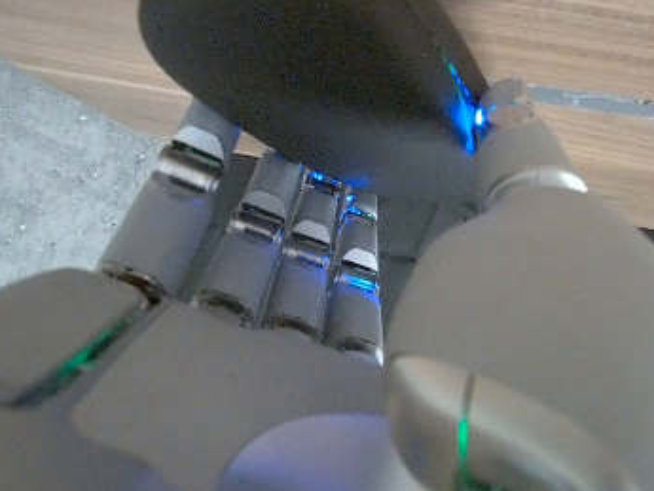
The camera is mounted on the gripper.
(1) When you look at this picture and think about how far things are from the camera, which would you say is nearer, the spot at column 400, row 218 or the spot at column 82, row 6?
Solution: the spot at column 82, row 6
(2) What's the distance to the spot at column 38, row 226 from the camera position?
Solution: 44.8 centimetres
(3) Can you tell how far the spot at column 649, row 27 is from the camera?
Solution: 13.9 centimetres
